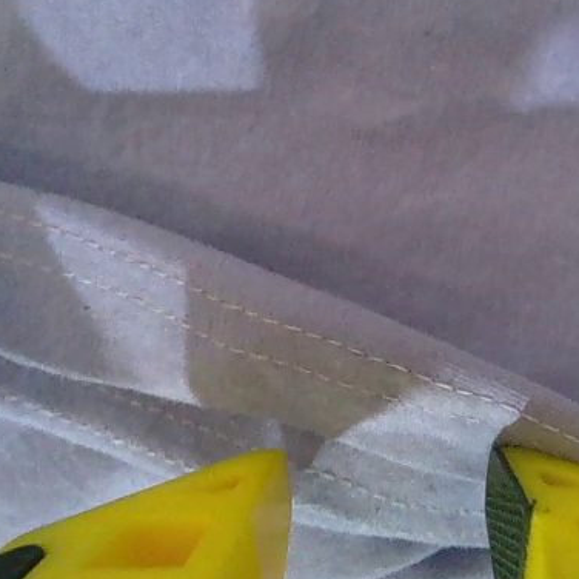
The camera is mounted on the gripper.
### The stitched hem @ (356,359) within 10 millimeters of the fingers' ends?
No.

